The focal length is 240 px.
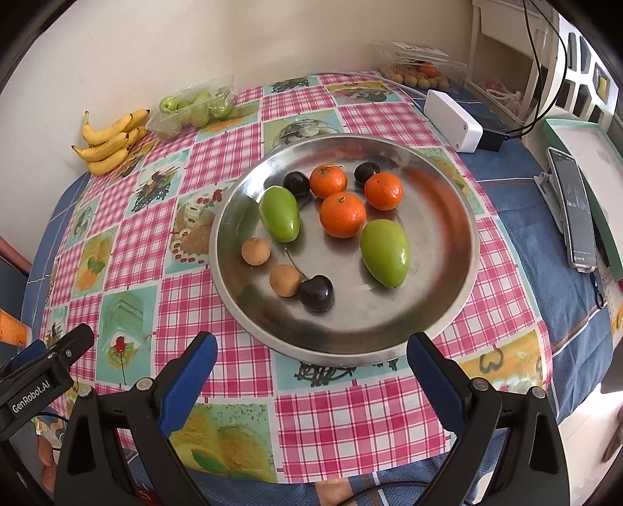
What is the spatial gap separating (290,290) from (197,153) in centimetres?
28.7

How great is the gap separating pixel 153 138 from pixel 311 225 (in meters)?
0.475

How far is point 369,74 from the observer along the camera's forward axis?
0.371 metres

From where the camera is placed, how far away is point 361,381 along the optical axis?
156 mm

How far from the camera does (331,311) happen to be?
184 millimetres

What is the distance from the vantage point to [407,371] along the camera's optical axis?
0.153 metres

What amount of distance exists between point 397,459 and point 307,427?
7.2cm

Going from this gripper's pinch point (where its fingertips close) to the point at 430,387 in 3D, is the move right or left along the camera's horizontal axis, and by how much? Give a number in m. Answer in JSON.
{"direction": "right", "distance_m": 0.047}

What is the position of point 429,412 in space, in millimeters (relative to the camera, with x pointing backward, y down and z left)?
(-134, 106, -86)

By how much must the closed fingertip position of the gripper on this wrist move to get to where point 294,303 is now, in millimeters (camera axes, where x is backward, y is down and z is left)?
(-62, -8, 14)

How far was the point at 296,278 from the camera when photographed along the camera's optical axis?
184 millimetres

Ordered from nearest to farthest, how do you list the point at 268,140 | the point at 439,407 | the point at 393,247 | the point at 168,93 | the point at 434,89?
1. the point at 439,407
2. the point at 393,247
3. the point at 268,140
4. the point at 434,89
5. the point at 168,93

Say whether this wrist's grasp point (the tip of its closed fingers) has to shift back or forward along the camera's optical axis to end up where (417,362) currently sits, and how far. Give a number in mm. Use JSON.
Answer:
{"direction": "back", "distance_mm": 36}

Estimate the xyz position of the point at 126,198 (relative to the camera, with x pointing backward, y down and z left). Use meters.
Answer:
(-0.309, -0.119, 0.317)

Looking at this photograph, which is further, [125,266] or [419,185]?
[125,266]

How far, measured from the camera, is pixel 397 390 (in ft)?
0.483

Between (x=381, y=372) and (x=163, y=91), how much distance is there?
0.649 metres

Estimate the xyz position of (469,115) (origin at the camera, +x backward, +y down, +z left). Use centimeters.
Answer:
(-21.5, -20.1, -21.1)

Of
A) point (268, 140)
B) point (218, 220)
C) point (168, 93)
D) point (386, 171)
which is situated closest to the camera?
point (218, 220)

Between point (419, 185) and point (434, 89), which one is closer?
point (419, 185)

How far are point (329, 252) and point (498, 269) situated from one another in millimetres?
165

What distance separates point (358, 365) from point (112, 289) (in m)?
0.303

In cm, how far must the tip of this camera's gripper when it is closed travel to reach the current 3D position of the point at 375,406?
7.8

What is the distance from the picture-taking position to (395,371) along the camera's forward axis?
6.09 inches

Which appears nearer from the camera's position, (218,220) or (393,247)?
(393,247)

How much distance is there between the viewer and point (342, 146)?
0.237 m

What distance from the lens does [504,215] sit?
196mm
